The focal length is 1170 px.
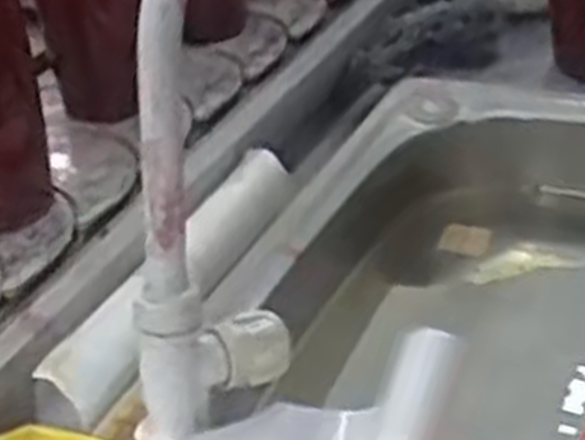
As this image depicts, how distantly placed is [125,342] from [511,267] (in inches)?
13.84

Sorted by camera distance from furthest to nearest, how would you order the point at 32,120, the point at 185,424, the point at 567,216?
the point at 567,216 → the point at 32,120 → the point at 185,424

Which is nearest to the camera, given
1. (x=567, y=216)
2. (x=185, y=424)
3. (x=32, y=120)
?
(x=185, y=424)

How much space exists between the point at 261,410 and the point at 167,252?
0.343 feet

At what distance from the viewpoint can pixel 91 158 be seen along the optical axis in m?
0.869

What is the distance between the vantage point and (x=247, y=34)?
1.016 m

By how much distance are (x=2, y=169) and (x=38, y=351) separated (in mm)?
170

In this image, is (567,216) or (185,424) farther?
(567,216)

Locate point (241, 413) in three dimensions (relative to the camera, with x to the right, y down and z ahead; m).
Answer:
(-0.028, 0.105, 0.634)

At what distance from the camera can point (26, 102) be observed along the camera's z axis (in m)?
0.769

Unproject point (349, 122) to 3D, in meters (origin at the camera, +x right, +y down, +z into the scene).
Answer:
(0.047, -0.081, 0.972)

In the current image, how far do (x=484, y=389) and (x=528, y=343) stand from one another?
0.045 m

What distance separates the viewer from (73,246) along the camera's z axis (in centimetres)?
76.0

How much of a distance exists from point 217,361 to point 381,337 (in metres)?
0.207

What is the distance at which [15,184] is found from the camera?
792mm

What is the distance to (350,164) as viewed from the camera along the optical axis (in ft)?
2.927

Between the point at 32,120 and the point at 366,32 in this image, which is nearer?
the point at 32,120

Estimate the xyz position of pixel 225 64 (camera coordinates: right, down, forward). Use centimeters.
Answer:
(-5.6, -12.8, 96.7)

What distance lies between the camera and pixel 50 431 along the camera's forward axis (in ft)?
2.081

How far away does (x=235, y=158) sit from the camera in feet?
2.800

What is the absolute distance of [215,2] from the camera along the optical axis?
1.038 metres

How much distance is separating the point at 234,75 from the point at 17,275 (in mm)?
291
